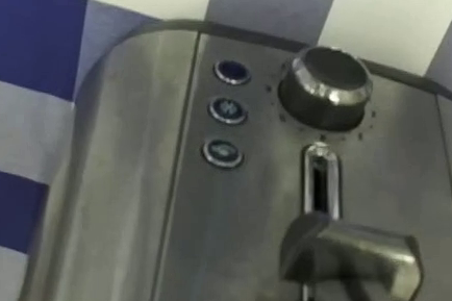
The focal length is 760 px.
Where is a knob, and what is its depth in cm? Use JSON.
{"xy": [327, 85], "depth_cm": 22.6}
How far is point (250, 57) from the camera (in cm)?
24.7
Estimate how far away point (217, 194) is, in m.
0.204
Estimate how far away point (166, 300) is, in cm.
18.0
